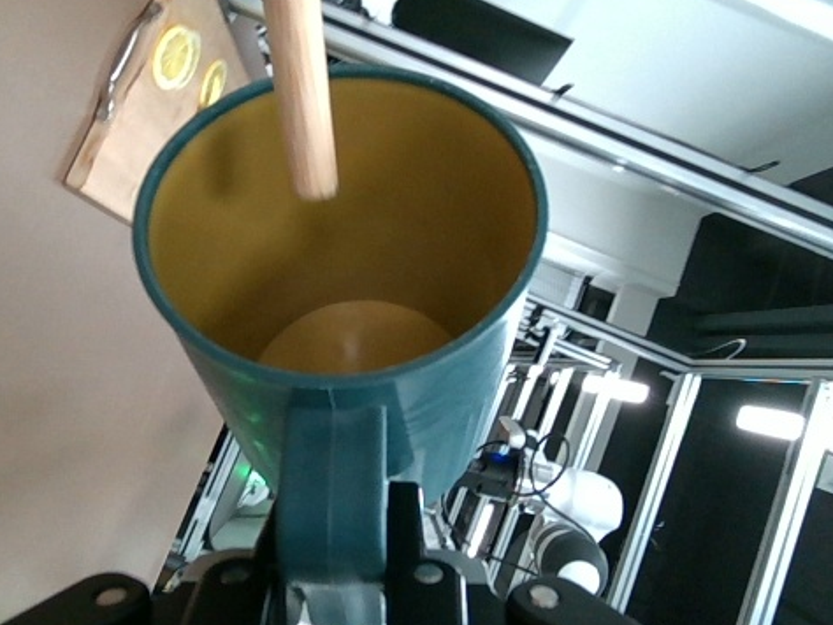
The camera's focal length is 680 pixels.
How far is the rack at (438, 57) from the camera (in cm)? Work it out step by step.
True span ≈ 4.7 cm
Opposite edges: (628, 170), (644, 130)
Span in the image = √((644 − 628)² + (170 − 130)²) = 43 px
Distance from the camera = focal length × true span ÷ span in the image = 680 × 4.7 ÷ 43 = 74.3 cm
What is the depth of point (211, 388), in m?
0.137
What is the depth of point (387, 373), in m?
0.115
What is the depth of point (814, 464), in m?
1.264
